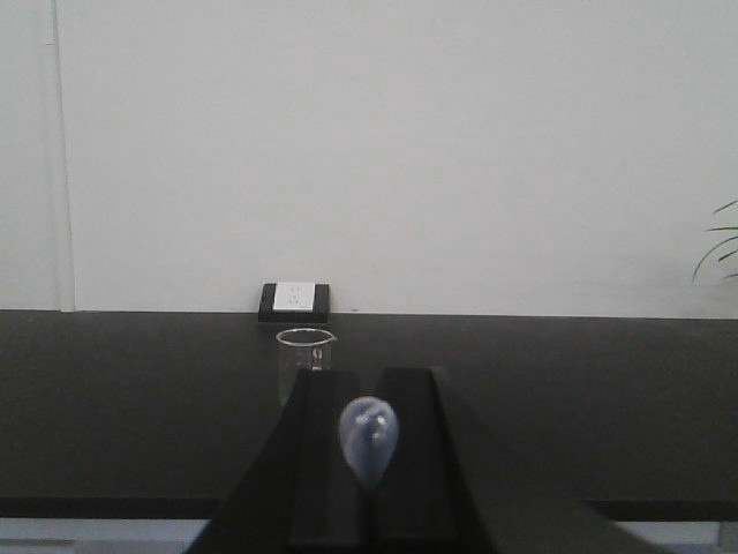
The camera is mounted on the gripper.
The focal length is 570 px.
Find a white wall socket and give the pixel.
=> [294, 301]
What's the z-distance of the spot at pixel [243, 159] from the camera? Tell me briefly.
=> That's 4.0 feet.
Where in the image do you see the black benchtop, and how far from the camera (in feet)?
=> [577, 392], 2.7 feet
